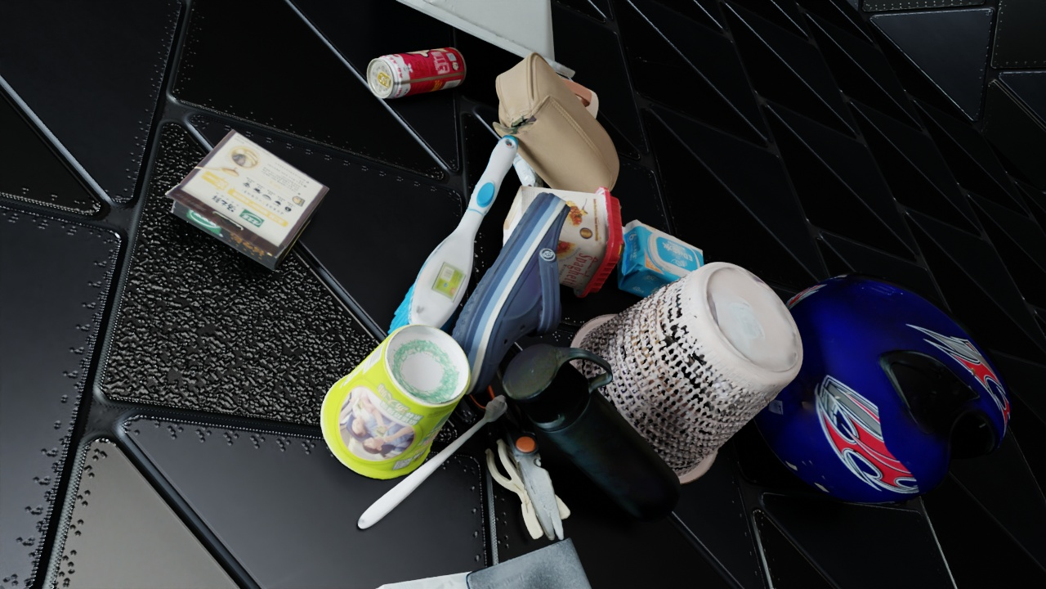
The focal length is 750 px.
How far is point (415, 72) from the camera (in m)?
0.96
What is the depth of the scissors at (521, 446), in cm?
72.1
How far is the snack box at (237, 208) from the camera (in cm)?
74.2
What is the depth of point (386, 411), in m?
0.61
